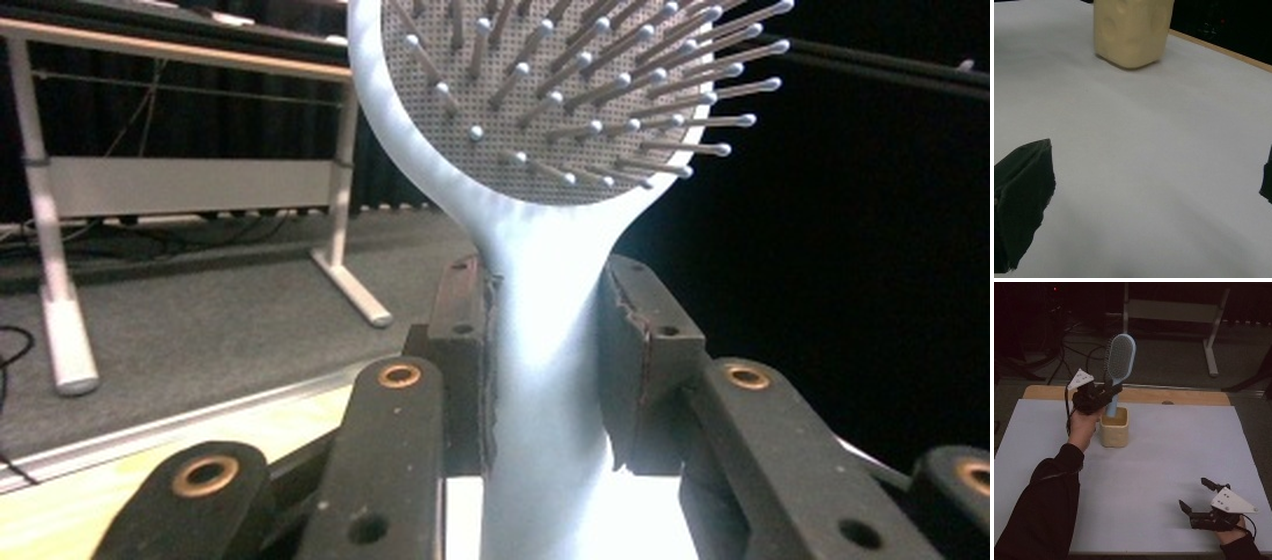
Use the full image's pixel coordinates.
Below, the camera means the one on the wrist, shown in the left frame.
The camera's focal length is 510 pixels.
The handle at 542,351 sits 0.092 meters from the camera.
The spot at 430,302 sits 1.789 meters from the camera.
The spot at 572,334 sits 0.093 meters from the camera.
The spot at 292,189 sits 1.626 meters from the camera.
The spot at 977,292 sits 0.828 meters from the camera.
